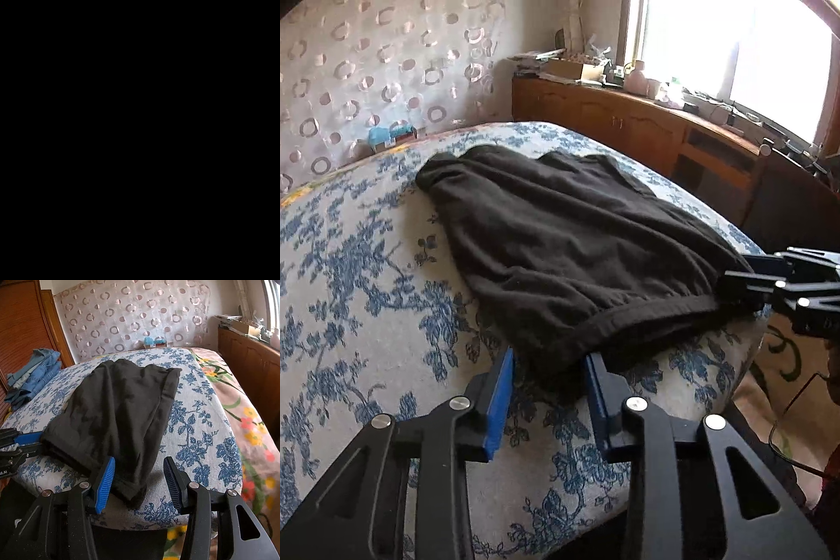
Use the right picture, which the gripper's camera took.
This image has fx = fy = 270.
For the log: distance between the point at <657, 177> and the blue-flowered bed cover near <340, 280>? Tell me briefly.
Somewhere around 37.3 centimeters.
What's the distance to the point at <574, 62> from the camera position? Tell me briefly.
Close to 137.3 centimeters.
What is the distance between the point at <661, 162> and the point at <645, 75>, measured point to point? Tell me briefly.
Roughly 67.1 centimeters.
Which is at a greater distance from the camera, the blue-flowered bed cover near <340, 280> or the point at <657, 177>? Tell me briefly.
The point at <657, 177>, I'd say.
